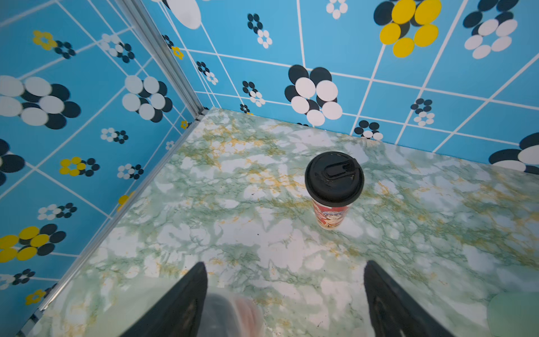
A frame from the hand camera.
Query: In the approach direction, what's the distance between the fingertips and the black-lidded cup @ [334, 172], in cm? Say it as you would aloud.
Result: Nineteen centimetres.
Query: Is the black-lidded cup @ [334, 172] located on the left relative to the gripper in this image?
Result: No.
